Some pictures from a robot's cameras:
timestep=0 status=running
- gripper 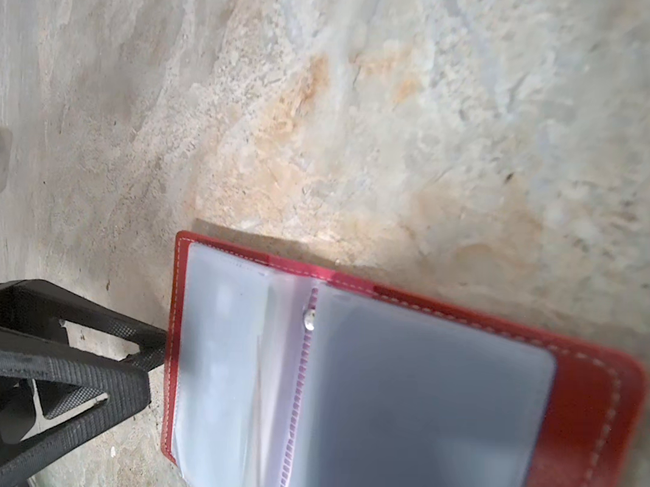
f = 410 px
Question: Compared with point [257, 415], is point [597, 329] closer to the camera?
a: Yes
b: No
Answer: a

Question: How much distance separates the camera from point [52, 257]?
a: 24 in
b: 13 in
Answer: b

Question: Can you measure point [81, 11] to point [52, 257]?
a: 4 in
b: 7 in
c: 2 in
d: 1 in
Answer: b

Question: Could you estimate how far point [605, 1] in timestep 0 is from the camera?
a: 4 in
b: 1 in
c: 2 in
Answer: a

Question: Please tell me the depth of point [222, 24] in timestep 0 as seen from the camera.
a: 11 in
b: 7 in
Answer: b

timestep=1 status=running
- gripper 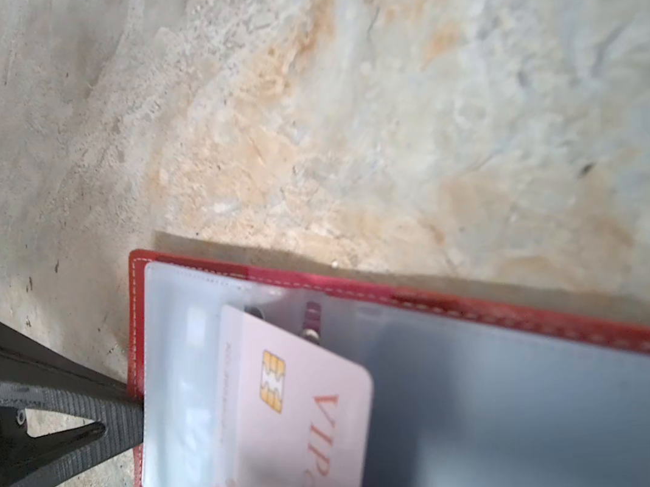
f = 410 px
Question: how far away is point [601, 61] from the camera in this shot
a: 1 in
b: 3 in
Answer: b

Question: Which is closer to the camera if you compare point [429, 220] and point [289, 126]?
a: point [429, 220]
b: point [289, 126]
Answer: a

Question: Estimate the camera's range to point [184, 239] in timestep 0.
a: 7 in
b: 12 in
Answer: a

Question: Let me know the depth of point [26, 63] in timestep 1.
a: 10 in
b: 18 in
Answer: a

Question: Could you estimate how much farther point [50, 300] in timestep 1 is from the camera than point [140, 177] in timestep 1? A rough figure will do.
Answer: 2 in

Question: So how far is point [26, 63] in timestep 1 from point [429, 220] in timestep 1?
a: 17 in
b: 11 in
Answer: b

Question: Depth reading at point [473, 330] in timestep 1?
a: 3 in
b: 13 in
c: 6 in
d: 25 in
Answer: a

